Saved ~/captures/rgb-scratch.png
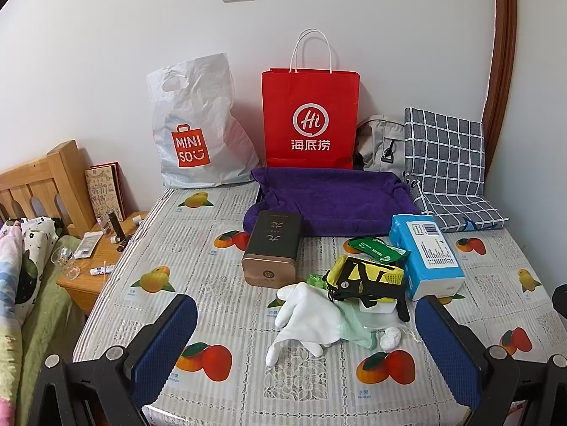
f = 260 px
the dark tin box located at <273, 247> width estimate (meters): 0.08
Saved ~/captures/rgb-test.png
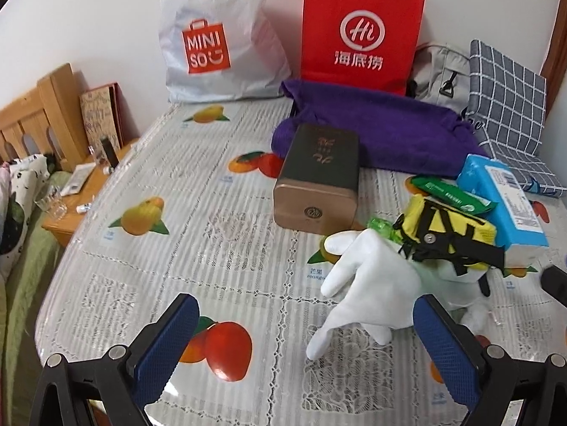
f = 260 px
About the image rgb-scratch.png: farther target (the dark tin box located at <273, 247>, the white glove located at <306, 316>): dark tin box
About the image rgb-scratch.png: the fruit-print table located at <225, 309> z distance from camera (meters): 0.36
